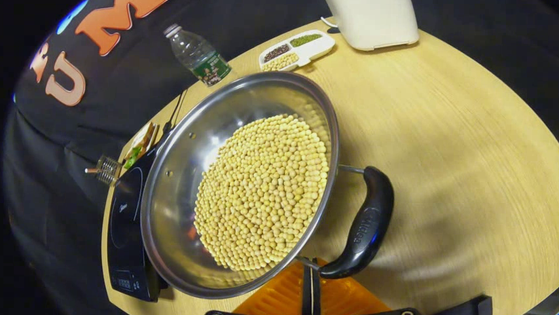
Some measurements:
Estimate how far the surface at [410, 257] lies from the surface at [336, 69] in the physical scene. Roughly is fine.
Answer:
Roughly 308 millimeters.
What's the distance between the surface at [448, 64] and the surface at [347, 65]? Roughly is fine.
Answer:
Roughly 159 millimeters.
Locate the counter with one point. Write unknown for anything that's not in the picture.
Answer:
[464, 153]
